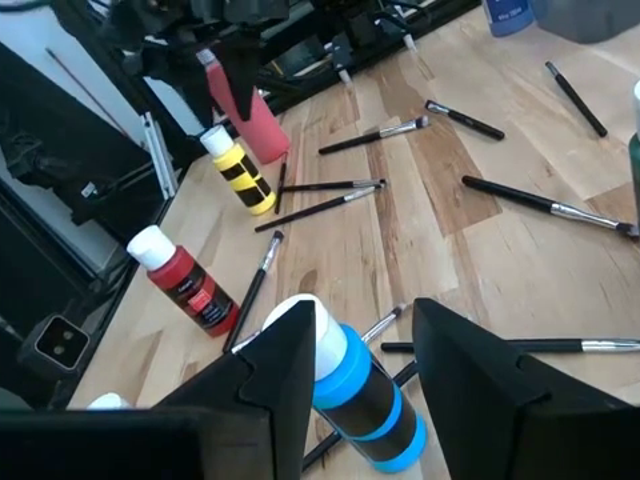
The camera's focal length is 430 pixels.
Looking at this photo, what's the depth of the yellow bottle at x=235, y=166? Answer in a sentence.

The yellow bottle at x=235, y=166 has a depth from the camera of 0.440 m.

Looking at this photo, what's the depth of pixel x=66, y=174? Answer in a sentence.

Pixel x=66, y=174 has a depth from the camera of 0.811 m.

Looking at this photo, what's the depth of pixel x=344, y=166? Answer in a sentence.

Pixel x=344, y=166 has a depth from the camera of 0.464 m.

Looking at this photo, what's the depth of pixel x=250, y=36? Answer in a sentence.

Pixel x=250, y=36 has a depth from the camera of 0.403 m.

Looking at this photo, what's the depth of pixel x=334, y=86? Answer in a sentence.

Pixel x=334, y=86 has a depth from the camera of 0.686 m.

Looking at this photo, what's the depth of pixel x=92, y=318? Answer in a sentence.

Pixel x=92, y=318 has a depth from the camera of 0.503 m.

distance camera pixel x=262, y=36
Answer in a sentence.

From where the picture was taken, pixel x=262, y=36 is about 0.451 m away.

